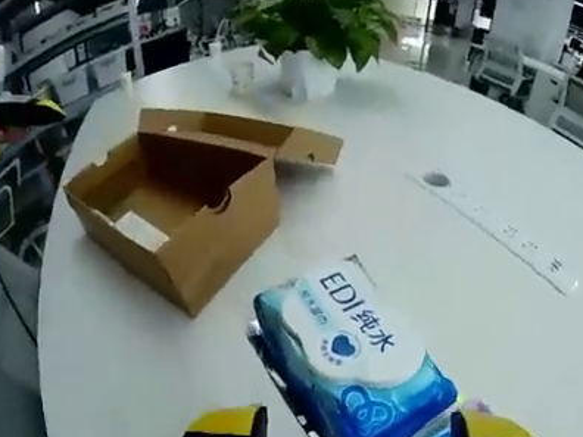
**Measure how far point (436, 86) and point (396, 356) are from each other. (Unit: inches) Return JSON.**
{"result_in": 37.7}

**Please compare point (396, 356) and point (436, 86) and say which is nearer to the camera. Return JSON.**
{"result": "point (396, 356)"}

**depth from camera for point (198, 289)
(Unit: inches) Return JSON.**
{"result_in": 10.9}

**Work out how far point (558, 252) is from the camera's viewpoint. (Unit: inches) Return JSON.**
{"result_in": 11.7}

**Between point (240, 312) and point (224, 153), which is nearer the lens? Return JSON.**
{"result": "point (240, 312)"}

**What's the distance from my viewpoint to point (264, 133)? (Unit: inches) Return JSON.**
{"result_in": 20.0}

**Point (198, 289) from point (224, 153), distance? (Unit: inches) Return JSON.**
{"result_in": 6.5}

